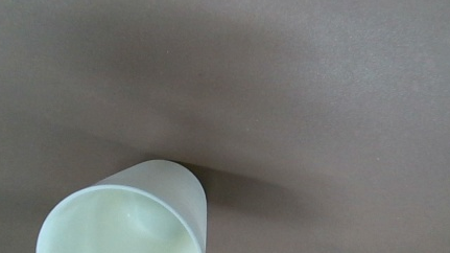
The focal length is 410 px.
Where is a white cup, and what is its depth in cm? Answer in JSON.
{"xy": [125, 237], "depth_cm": 24.3}
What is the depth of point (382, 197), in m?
0.250
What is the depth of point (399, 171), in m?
0.246
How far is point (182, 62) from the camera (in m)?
0.235
